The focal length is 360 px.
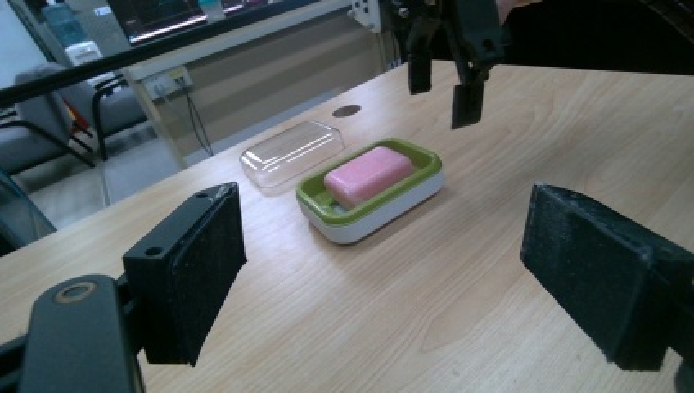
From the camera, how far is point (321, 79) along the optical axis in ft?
5.369

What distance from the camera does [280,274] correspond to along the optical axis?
31.2cm

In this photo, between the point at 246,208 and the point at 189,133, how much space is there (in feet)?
3.913

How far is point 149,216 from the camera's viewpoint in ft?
1.505

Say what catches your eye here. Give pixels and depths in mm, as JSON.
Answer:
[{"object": "pink soap", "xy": [369, 172], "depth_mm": 336}]

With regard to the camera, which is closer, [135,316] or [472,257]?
[135,316]

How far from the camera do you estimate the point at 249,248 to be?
0.353m

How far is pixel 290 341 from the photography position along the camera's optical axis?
0.837 ft

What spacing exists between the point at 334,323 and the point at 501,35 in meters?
0.236

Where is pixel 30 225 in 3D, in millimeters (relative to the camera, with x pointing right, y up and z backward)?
(-1398, -125, -1554)

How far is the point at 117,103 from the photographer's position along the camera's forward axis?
2.487m

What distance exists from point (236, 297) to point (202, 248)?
249 mm

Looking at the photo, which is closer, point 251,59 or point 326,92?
point 251,59

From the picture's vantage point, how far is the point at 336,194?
1.119 feet

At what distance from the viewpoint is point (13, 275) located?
422mm

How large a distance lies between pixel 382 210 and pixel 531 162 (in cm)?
16.6

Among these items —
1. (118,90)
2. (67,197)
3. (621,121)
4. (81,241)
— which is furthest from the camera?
(118,90)

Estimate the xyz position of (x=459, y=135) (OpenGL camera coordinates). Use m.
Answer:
(0.137, 0.075, -0.434)
